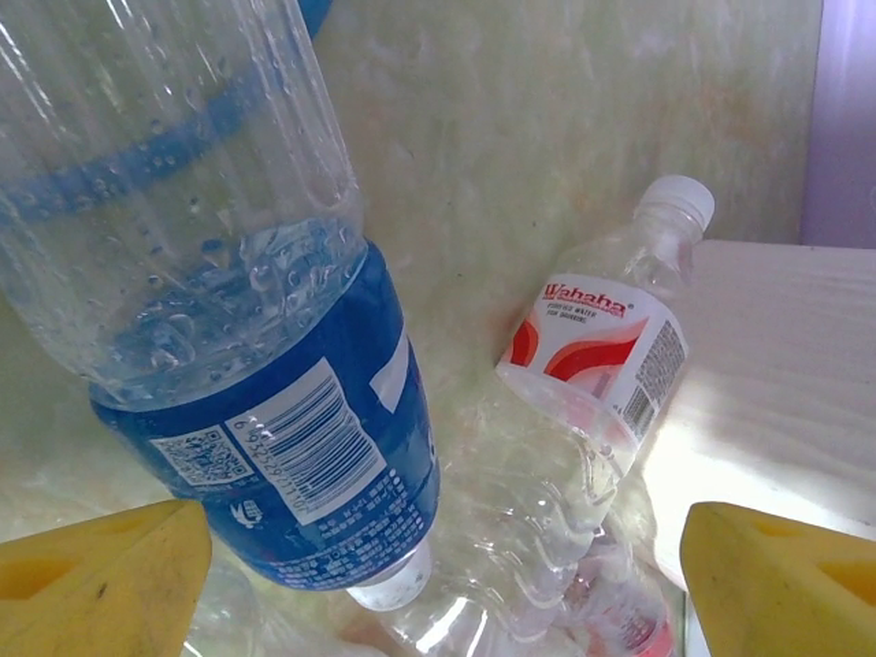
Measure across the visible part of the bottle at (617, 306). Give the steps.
Physical size: about 6.0 cm
Opposite edges: (556, 272), (686, 344)
Size in pixels = sqrt((686 - 556)^2 + (344 - 272)^2) = 149 px
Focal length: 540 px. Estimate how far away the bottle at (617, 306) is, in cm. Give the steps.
Depth = focal length * physical size / size in pixels = 540 * 6.0 / 149 = 21.7 cm
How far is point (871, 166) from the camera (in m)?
0.46
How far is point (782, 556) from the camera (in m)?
0.07
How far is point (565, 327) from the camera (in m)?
0.21
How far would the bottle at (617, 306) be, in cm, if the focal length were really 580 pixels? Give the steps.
Depth = focal length * physical size / size in pixels = 580 * 6.0 / 149 = 23.4 cm
